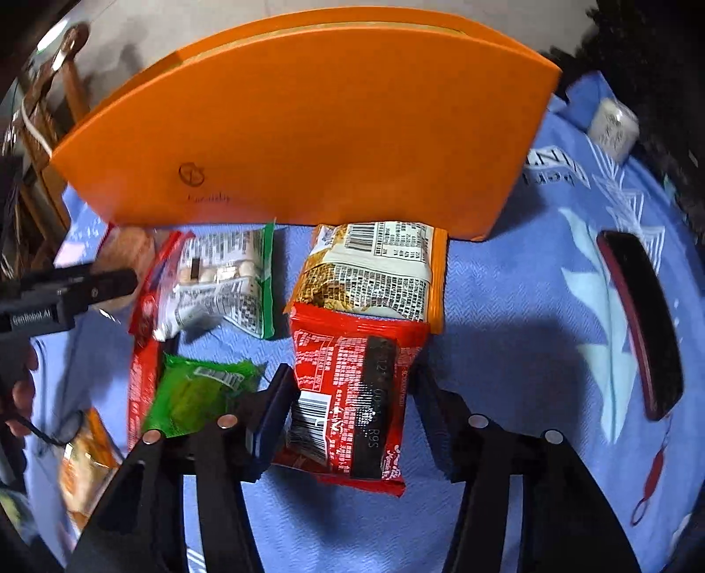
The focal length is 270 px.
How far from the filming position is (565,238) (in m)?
0.145

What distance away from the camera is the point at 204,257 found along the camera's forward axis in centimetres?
13.2

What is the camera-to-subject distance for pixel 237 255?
0.136m

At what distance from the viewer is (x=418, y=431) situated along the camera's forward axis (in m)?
0.113

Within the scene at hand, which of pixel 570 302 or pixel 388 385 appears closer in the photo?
pixel 388 385

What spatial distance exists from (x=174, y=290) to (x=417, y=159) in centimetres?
13.8

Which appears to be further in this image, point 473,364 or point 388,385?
point 473,364

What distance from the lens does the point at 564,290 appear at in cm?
13.1

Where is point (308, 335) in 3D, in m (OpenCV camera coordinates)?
(-0.020, 0.015, 0.116)

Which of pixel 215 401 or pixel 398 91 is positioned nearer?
pixel 398 91

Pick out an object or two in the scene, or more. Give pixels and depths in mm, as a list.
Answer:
- orange-edged packet (375, 269): 131 mm
- green-edged packet (225, 282): 129 mm
- long red packet (141, 370): 116 mm
- red snack packet (353, 397): 96 mm
- small green packet (198, 392): 101 mm

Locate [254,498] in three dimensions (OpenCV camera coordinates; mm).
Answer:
(-49, 98, 102)

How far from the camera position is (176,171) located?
0.121 m

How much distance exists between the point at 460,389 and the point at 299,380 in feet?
0.246

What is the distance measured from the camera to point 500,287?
5.47 inches

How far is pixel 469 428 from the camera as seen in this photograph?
0.232 ft

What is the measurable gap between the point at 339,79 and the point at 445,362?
0.430 ft

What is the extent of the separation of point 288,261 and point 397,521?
5.94 inches
